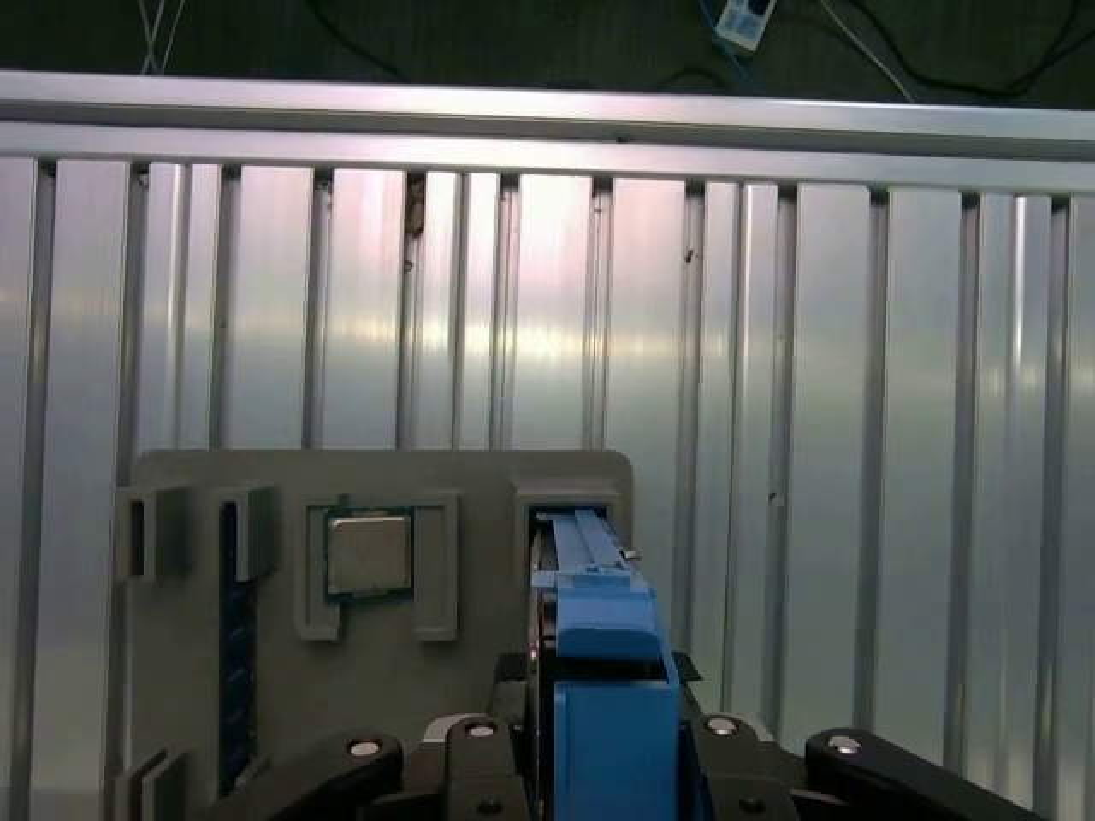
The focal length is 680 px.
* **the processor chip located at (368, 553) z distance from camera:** 11 inches
